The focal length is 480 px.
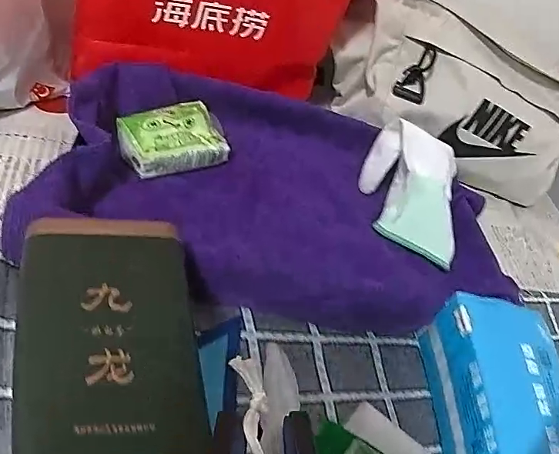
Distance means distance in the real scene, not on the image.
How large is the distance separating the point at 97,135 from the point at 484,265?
31.1 cm

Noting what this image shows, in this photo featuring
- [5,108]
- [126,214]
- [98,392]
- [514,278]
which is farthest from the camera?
[514,278]

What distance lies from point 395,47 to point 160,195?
283 millimetres

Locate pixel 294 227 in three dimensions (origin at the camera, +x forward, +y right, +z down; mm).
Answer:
(348, 11, 0)

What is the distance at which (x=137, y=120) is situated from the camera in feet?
1.10

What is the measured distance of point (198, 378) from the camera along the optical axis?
0.602 feet

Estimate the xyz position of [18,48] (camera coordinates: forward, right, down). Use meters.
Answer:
(0.317, -0.202, -0.151)

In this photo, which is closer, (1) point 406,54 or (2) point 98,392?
(2) point 98,392

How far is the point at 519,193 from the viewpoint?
531 millimetres

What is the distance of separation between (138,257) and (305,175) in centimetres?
21.6

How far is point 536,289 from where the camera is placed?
43.5 cm

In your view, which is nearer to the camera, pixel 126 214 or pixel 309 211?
pixel 126 214

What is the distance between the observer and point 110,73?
0.36 meters

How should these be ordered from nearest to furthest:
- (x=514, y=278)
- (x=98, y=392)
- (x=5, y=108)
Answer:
1. (x=98, y=392)
2. (x=5, y=108)
3. (x=514, y=278)

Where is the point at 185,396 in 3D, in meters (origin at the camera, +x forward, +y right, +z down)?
(0.173, -0.036, 0.065)

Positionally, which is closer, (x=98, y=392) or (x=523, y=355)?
(x=98, y=392)

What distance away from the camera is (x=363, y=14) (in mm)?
453

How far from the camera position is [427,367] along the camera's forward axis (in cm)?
30.2

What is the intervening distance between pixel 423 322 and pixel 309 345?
86mm

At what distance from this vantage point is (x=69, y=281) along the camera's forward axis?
188 millimetres

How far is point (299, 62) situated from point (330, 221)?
15.9 centimetres

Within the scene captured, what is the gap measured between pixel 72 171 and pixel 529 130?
1.540ft

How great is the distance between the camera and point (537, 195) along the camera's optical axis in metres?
0.54
